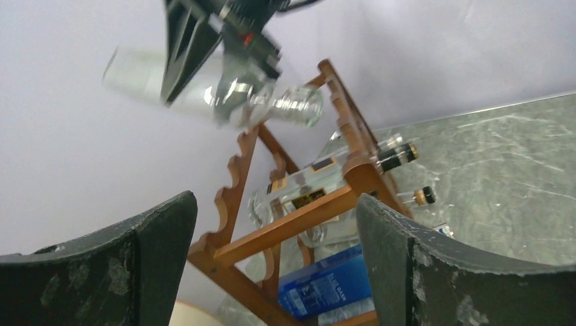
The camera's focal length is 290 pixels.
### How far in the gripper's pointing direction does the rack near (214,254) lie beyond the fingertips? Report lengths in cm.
5.0

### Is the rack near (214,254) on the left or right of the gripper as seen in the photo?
left

